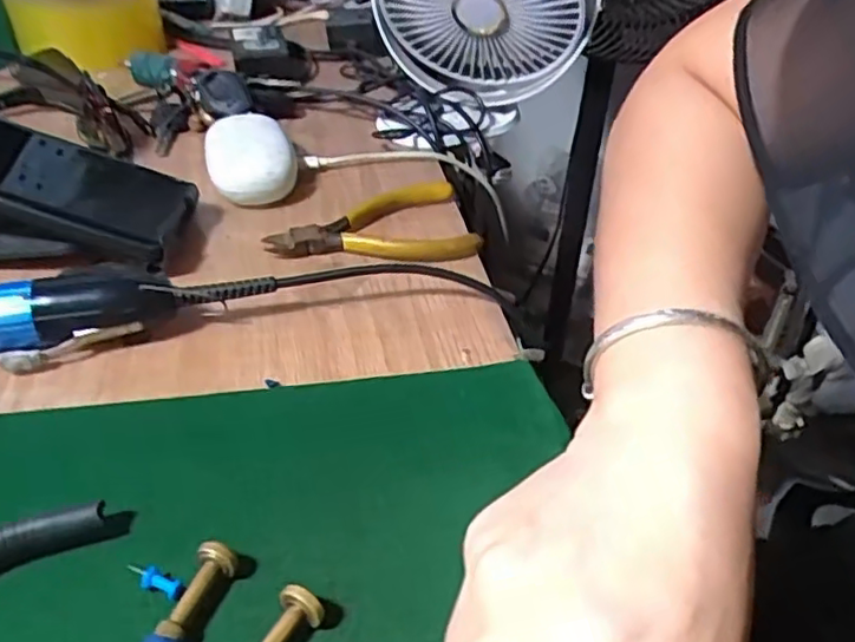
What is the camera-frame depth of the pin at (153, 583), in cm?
25.3
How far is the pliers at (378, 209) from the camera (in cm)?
44.8
